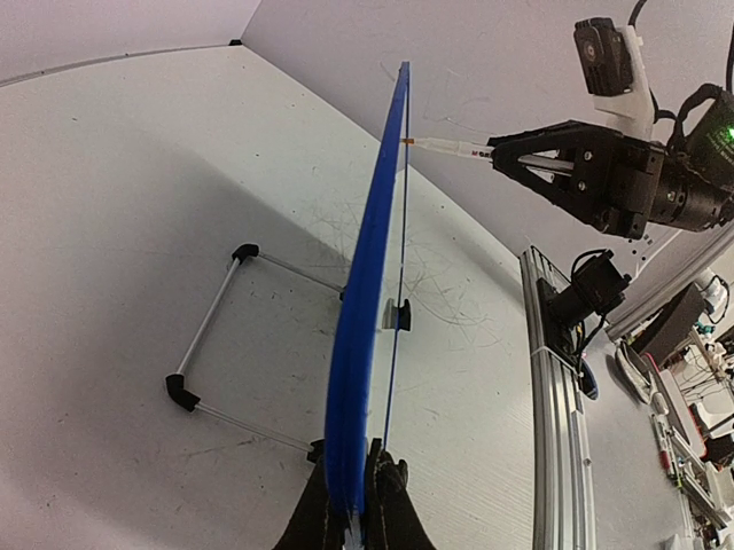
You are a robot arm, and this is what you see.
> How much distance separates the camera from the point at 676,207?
The camera is 21.9 cm from the point at 676,207.
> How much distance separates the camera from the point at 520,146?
The camera is 22.8 cm from the point at 520,146.
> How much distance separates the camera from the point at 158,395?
The camera is 21.0 cm from the point at 158,395.
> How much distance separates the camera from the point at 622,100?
The camera is 20.1 cm from the point at 622,100.
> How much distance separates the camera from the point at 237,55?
The camera is 62.8 cm from the point at 237,55.
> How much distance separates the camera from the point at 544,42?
The camera is 55.6 cm from the point at 544,42.
